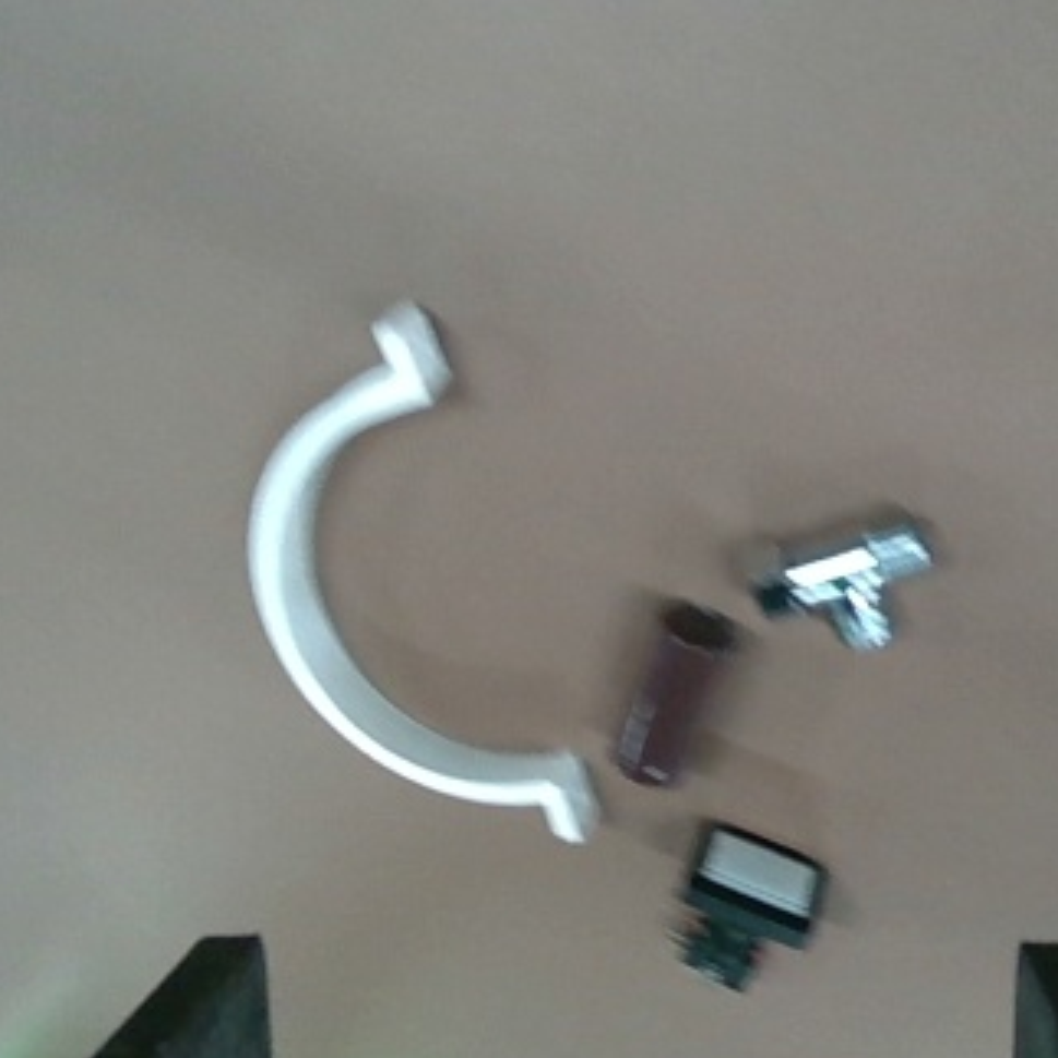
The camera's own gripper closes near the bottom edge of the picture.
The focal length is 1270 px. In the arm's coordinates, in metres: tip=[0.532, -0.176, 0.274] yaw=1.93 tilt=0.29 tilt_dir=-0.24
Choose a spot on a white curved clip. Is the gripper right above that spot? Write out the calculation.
White curved clip: pixel (407, 384)
Going straight down, the gripper lands at: (828, 450)
Error right in the image ≈ -0.137 m
Error up in the image ≈ 0.024 m
Image right, in the arm's axes = (cos(yaw), sin(yaw)) = (cos(1.93), sin(1.93)) = (-0.352, 0.936)
Image up, in the arm's axes = (-sin(yaw), cos(yaw)) = (-0.936, -0.352)
Move = error right × image right + error up × image up = -0.137 × (-0.352, 0.936) + 0.024 × (-0.936, -0.352) = (0.026, -0.137) m
New position = tip + move = (0.532, -0.176) + (0.026, -0.137) = (0.558, -0.313) m
Distance to move = √(0.026² + (-0.137)²) = 0.139 m
Lined up (within 0.02 m)? 0.139 ≥ 0.02, so no
